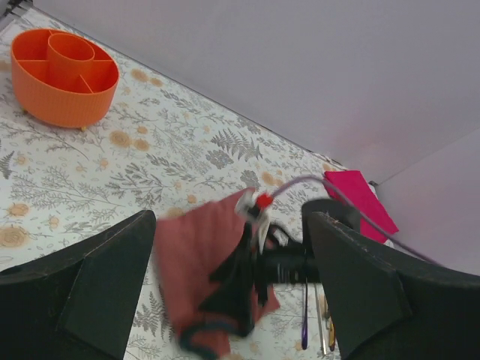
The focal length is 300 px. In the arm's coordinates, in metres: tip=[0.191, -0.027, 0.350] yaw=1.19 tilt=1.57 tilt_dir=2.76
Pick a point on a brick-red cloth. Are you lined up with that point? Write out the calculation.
Brick-red cloth: at (193, 243)
Spot straight below the gripper: (81, 336)
Gap right in the picture ≈ 0.127 m
Gap up in the picture ≈ 0.157 m
Picture right, in the arm's axes = (cos(yaw), sin(yaw)) = (cos(1.19), sin(1.19)) = (0.372, 0.928)
Picture up, in the arm's axes = (-sin(yaw), cos(yaw)) = (-0.928, 0.372)
Move = gap right × picture right + gap up × picture up = 0.127 × (0.372, 0.928) + 0.157 × (-0.928, 0.372) = (-0.098, 0.176) m
Target = tip + move = (0.191, -0.027) + (-0.098, 0.176) = (0.093, 0.149) m
Distance to move = √((-0.098)² + 0.176²) = 0.201 m
Lined up (within 0.02 m)? 0.201 ≥ 0.02, so no
